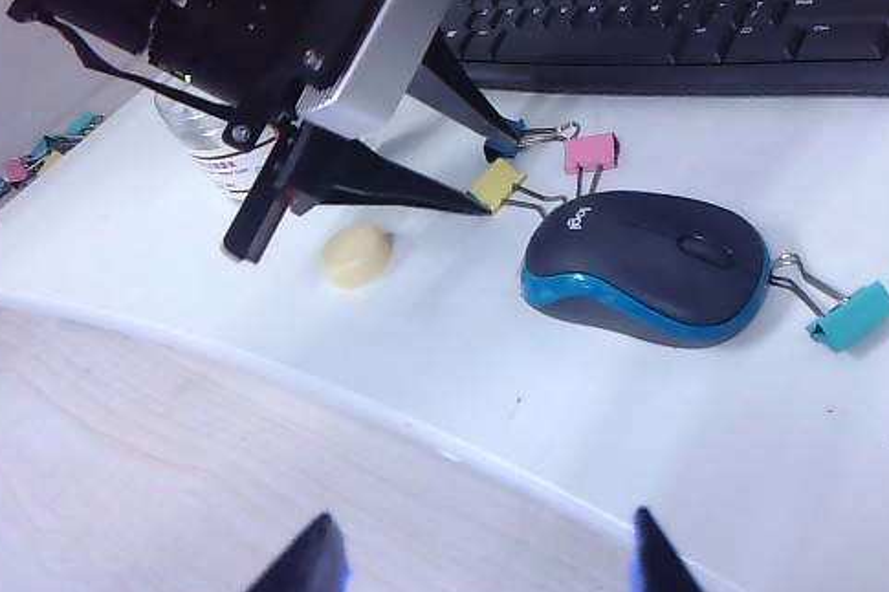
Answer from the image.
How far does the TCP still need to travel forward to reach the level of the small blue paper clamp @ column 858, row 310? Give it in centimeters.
15.5 centimeters.
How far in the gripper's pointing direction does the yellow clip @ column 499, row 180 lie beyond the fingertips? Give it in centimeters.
29.2 centimeters.
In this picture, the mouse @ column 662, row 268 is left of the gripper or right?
Right.
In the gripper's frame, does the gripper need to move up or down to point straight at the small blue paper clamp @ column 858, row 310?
Down.
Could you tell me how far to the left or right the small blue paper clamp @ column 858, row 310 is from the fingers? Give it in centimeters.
10.1 centimeters to the right.
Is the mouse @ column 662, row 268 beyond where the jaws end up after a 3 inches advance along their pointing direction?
Yes.
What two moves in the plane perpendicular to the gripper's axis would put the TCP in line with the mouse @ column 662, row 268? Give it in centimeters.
3.8 centimeters to the right; 9.5 centimeters down.
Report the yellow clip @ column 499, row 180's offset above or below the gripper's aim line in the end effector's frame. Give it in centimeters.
12.6 centimeters down.
